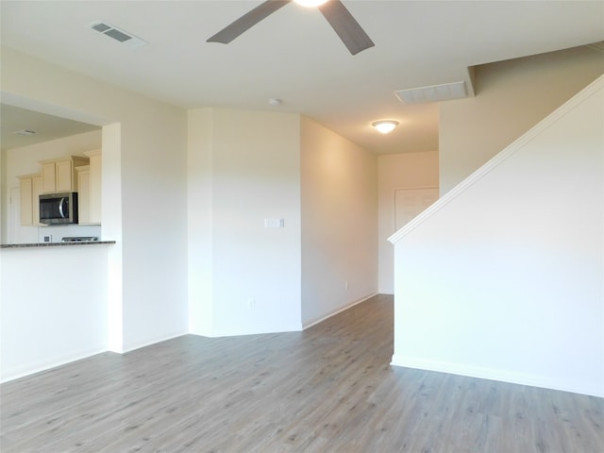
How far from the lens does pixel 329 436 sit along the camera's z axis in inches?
90.0

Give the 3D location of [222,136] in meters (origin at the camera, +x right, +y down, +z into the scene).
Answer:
(-0.96, -1.09, 4.50)

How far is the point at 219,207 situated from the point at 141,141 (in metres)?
1.11

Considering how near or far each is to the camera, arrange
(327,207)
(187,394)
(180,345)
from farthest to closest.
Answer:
(327,207)
(180,345)
(187,394)

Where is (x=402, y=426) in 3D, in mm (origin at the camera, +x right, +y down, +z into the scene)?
(644, 1280, 2398)

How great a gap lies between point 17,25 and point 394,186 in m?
6.16

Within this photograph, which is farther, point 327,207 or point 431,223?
point 327,207

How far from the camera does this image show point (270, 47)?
2996 mm

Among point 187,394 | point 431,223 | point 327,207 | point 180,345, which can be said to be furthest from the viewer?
point 327,207

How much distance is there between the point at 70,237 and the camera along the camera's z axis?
5691 mm

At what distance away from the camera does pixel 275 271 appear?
182 inches

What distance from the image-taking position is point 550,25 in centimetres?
274

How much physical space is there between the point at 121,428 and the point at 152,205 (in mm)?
2417

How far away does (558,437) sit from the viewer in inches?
88.7

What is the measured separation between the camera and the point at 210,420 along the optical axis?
2482 millimetres

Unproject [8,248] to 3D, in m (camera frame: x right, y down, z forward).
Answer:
(-2.47, 0.19, 3.15)

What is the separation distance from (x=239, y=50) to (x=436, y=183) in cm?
505

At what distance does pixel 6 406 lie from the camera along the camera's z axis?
2.68 metres

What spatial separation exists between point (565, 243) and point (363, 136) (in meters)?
3.55

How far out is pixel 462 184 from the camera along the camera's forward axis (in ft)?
10.6

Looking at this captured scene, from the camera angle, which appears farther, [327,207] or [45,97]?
[327,207]

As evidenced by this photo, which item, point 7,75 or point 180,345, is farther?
point 180,345

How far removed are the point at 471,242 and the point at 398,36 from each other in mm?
1781
